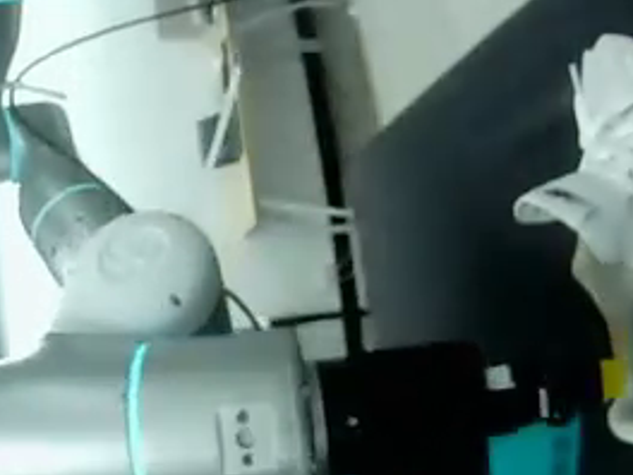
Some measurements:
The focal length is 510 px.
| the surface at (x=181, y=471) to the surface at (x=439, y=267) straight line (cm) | 58.7 |
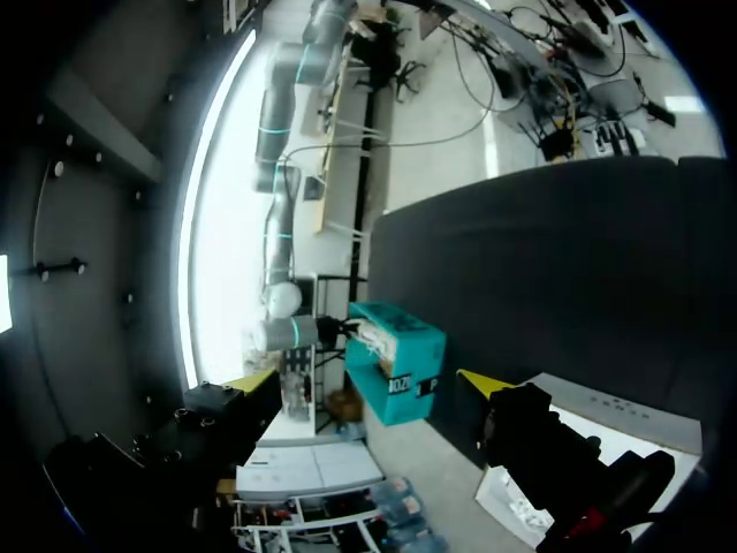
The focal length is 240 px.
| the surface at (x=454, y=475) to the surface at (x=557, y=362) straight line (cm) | 175.5 |
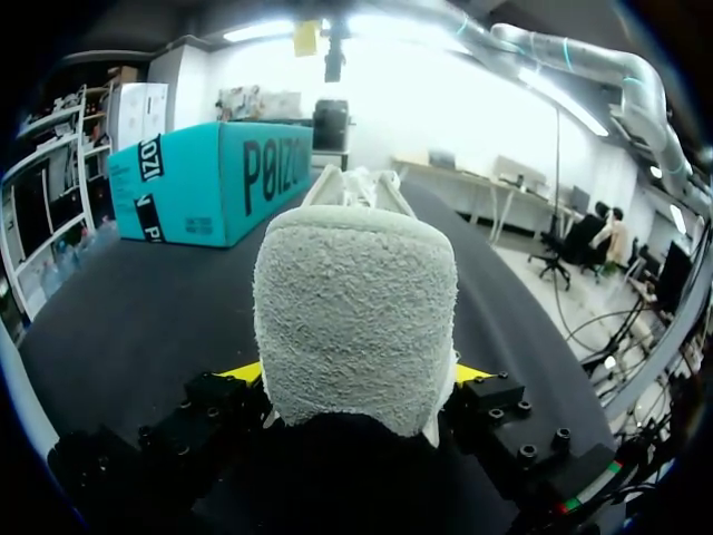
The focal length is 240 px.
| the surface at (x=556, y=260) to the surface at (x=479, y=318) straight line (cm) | 280.5 |
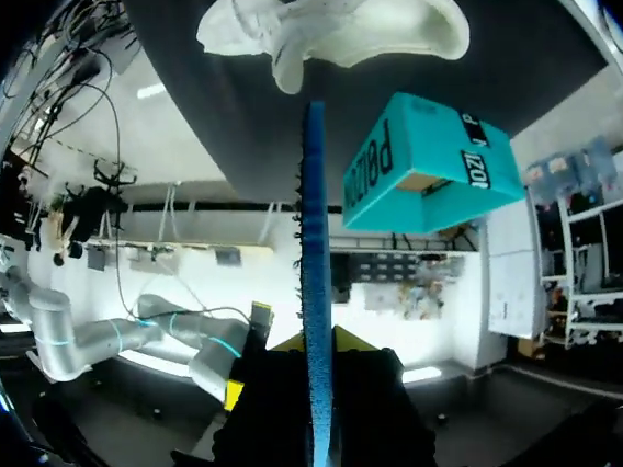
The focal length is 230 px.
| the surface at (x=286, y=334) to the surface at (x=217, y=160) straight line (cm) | 283.7 |
